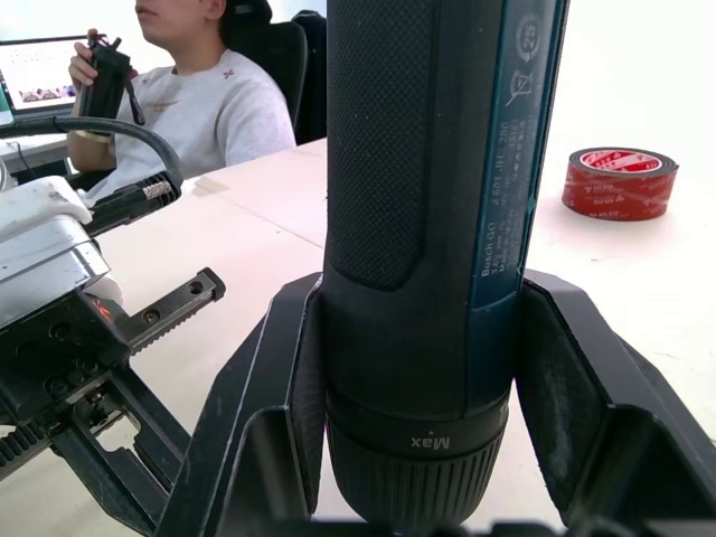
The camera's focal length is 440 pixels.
<question>Depth of the point at (429, 180) from the viewer? Round it.</question>
<answer>The distance from the camera to the point at (429, 180) is 6 cm.</answer>
<question>Which has more distance from the camera: the point at (514, 253) or the point at (282, 92)?</question>
<answer>Of the point at (282, 92) and the point at (514, 253), the one sitting further away is the point at (282, 92).</answer>
<question>Quick check: how far is the point at (100, 450) from the point at (429, 180)? Round it.</question>
<answer>distance from the point at (100, 450) to the point at (429, 180) is roughly 13 cm</answer>
<question>how far between the point at (405, 213) and the point at (439, 326)
Round it.</question>
<answer>The estimated distance from the point at (439, 326) to the point at (405, 213) is 2 cm.</answer>
